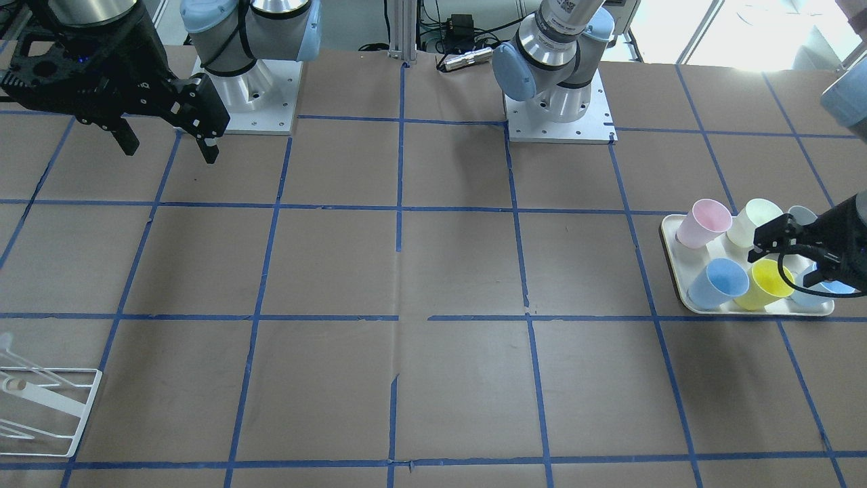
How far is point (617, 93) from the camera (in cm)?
116.7
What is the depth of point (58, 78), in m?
0.355
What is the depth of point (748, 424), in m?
0.787
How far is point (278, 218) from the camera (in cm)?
94.5
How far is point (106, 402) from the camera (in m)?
0.759
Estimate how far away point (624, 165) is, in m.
1.052
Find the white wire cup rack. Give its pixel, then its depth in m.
(59, 402), 0.691 m
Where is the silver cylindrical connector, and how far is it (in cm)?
(470, 57), 117.6 cm
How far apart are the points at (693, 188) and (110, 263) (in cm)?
118.9
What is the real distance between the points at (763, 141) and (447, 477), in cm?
103.2
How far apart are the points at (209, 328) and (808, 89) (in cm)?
151.6
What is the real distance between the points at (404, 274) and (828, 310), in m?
0.808
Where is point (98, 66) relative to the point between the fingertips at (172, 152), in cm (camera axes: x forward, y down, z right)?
-13.2, -4.6, 1.1
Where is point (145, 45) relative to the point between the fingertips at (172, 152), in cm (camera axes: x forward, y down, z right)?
-12.1, -6.9, 4.4
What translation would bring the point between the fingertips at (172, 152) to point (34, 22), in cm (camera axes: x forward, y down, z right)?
-16.4, -6.8, -1.7
